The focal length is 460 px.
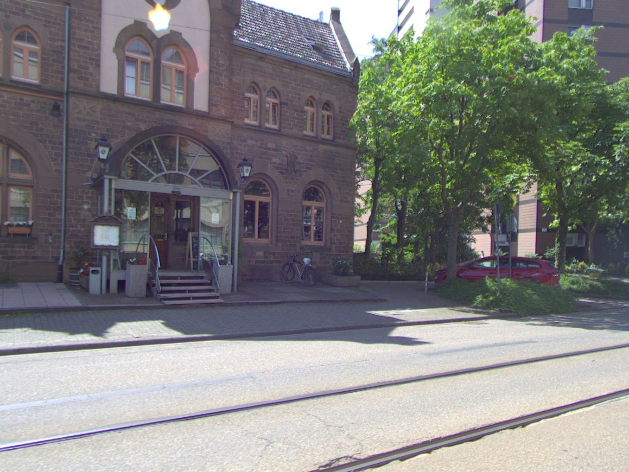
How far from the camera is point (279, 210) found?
16.9m

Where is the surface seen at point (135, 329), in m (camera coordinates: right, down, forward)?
(-3.21, 1.62, 7.86)

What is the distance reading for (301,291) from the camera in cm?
1348

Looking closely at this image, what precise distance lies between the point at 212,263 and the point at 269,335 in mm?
4241

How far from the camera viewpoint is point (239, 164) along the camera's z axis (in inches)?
510

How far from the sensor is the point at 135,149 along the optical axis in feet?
44.5

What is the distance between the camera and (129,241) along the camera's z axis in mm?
13359

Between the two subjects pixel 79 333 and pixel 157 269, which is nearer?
pixel 79 333

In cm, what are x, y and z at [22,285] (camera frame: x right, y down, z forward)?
(-743, 119, 1093)

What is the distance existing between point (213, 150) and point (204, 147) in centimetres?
31

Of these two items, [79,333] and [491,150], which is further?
[491,150]

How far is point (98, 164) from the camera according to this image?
505 inches

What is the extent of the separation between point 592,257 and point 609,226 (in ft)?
11.9

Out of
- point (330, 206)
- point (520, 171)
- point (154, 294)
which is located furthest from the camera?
point (520, 171)

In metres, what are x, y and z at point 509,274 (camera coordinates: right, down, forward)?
(7.45, 1.44, 18.35)

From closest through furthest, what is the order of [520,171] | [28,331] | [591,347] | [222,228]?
[28,331], [591,347], [222,228], [520,171]

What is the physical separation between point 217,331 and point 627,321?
10238 mm

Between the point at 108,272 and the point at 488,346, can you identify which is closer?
the point at 488,346

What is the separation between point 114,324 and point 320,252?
10.6 meters

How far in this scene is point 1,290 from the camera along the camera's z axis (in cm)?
985

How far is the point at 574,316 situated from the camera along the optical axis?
1291 cm

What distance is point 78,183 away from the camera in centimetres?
1244

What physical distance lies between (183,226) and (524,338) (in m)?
10.3
